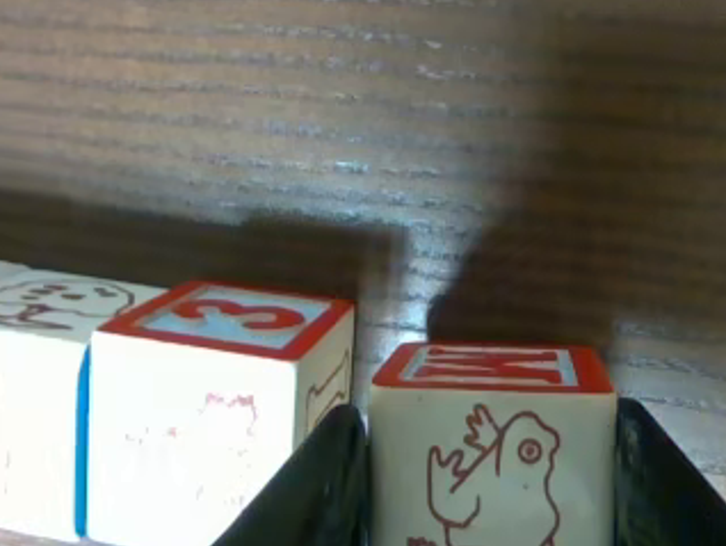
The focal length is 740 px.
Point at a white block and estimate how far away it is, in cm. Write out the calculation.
Pixel: (489, 412)
Opposite edges: (372, 476), (611, 479)
Span in the image = √((611 - 372)² + (479 - 476)²) = 239 px
Actual span ≈ 2.7 cm
Depth = focal length · actual span / span in the image = 740 · 2.7 / 239 = 8.4 cm
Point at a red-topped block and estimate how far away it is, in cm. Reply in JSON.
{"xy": [220, 366], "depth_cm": 9.7}
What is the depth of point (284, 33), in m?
0.121
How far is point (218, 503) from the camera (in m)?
0.099
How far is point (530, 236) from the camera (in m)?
0.119
